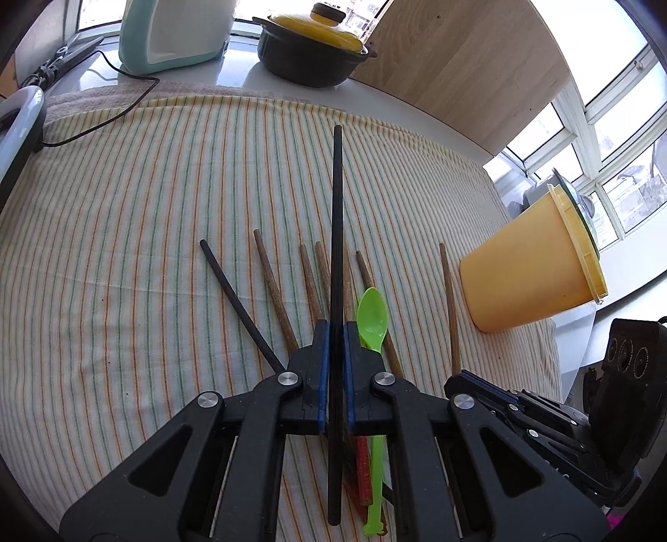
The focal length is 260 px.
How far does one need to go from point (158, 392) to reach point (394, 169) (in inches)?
11.95

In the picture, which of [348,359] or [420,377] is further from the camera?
[420,377]

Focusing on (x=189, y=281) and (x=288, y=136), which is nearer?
(x=189, y=281)

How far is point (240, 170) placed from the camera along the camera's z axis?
184 mm

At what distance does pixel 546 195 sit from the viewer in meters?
0.16

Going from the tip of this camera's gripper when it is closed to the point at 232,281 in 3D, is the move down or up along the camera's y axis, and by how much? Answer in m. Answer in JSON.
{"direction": "up", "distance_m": 0.024}

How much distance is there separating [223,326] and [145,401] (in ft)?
0.22

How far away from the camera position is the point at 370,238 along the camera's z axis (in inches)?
8.47

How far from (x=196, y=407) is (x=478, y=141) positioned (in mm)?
792

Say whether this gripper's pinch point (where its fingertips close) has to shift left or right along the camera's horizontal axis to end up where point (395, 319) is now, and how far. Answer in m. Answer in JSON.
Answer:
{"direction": "right", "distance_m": 0.047}

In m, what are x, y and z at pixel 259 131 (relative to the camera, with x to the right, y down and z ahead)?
(-0.070, -0.124, 0.211)

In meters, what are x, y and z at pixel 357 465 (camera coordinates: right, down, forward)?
(0.013, 0.117, 0.115)

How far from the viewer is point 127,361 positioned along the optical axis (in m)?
0.10

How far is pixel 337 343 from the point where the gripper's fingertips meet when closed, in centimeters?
1.8

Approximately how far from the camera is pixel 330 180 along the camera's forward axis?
0.22 metres

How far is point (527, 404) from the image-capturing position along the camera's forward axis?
12.4 centimetres

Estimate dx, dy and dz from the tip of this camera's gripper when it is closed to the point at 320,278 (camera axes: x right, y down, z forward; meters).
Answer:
(-0.009, -0.024, 0.046)

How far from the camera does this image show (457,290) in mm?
242

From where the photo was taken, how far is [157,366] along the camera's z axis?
0.10m

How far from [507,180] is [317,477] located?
795mm

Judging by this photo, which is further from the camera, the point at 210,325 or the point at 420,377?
the point at 420,377

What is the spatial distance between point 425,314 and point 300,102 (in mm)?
275

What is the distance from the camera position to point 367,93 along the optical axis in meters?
0.38

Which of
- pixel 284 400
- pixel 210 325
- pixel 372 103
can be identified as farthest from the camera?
pixel 372 103

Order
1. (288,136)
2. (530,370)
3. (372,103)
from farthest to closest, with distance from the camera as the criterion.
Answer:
(372,103) > (530,370) > (288,136)

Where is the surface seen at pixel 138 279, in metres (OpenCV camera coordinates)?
(-0.115, 0.009, 0.118)

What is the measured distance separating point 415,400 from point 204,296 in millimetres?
123
